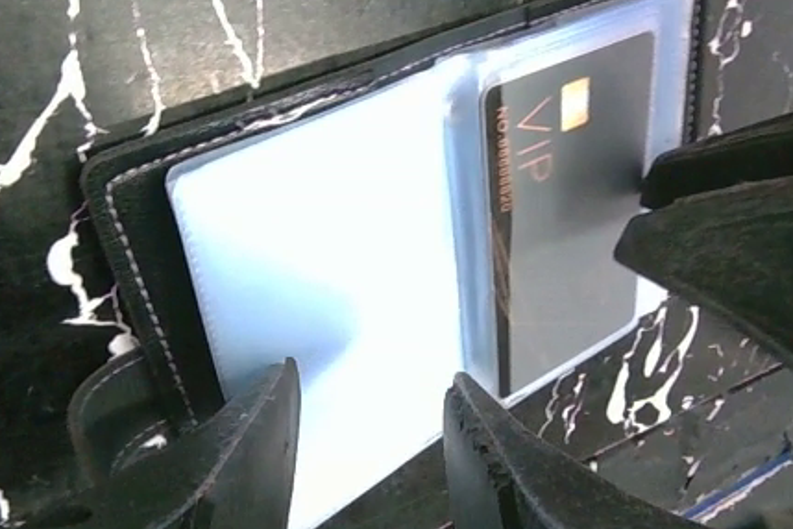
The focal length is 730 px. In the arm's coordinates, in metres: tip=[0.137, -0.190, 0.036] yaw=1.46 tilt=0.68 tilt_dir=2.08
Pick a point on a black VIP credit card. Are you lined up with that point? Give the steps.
Black VIP credit card: at (564, 124)
Spot straight below the gripper: (330, 345)
Gap right in the image ≈ 0.060 m
Gap up in the image ≈ 0.042 m
Image right, in the arm's axes = (cos(yaw), sin(yaw)) = (cos(1.46), sin(1.46)) = (0.111, 0.994)
Image up, in the arm's axes = (-sin(yaw), cos(yaw)) = (-0.994, 0.111)
Move = gap right × image right + gap up × image up = 0.060 × (0.111, 0.994) + 0.042 × (-0.994, 0.111) = (-0.035, 0.064) m
Target = tip + move = (0.137, -0.190) + (-0.035, 0.064) = (0.102, -0.126) m
Length of the move = √((-0.035)² + 0.064²) = 0.073 m
Lined up (within 0.02 m)? 0.073 ≥ 0.02, so no
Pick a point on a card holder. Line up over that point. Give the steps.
Card holder: at (392, 226)
Spot straight below the gripper: (330, 345)
Gap right in the image ≈ 0.016 m
Gap up in the image ≈ 0.024 m
Image right, in the arm's axes = (cos(yaw), sin(yaw)) = (cos(1.46), sin(1.46)) = (0.111, 0.994)
Image up, in the arm's axes = (-sin(yaw), cos(yaw)) = (-0.994, 0.111)
Move = gap right × image right + gap up × image up = 0.016 × (0.111, 0.994) + 0.024 × (-0.994, 0.111) = (-0.022, 0.019) m
Target = tip + move = (0.137, -0.190) + (-0.022, 0.019) = (0.115, -0.171) m
Length of the move = √((-0.022)² + 0.019²) = 0.029 m
Lined up to begin with (within 0.02 m)? 0.029 ≥ 0.02, so no
